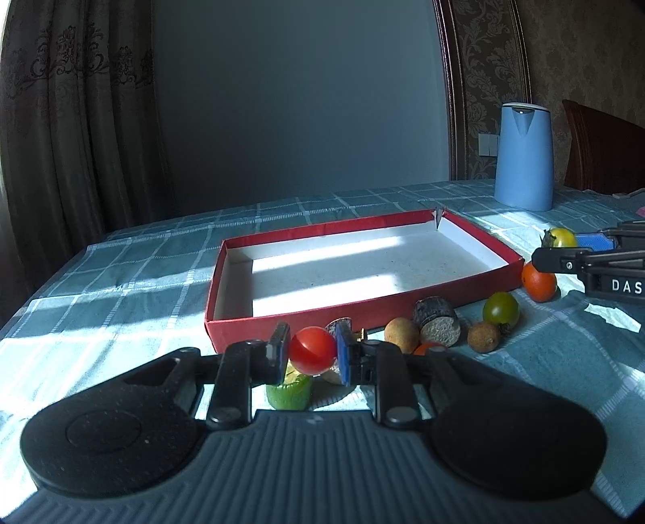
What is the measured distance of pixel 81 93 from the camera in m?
0.67

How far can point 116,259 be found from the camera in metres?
0.46

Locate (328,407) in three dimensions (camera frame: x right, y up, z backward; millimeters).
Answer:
(9, -99, -179)

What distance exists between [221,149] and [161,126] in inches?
13.28

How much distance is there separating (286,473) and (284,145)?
1267 mm

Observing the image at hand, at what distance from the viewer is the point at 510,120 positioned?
502mm

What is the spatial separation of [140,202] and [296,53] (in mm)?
908

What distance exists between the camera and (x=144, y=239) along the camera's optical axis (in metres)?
0.54

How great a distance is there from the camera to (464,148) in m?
1.02

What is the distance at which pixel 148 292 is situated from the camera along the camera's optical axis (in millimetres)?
340

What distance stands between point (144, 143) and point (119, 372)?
1.21 metres

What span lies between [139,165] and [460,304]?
127.3 centimetres

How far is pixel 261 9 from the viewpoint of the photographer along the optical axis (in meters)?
0.95

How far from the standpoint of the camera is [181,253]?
1.486 feet

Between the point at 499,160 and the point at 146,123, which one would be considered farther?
the point at 146,123

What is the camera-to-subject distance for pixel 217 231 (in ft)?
1.76

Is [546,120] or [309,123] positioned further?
[309,123]

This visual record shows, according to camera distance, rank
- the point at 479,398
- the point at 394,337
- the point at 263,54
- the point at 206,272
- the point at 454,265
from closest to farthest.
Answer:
the point at 479,398 → the point at 394,337 → the point at 454,265 → the point at 206,272 → the point at 263,54

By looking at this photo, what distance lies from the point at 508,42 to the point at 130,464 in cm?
147.1

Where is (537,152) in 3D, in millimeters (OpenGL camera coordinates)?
(474, 218, -480)

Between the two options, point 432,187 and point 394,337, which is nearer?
point 394,337

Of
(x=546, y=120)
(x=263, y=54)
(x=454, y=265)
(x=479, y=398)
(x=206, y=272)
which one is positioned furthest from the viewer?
(x=263, y=54)

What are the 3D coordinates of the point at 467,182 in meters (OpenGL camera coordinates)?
(0.450, 0.214, -0.783)
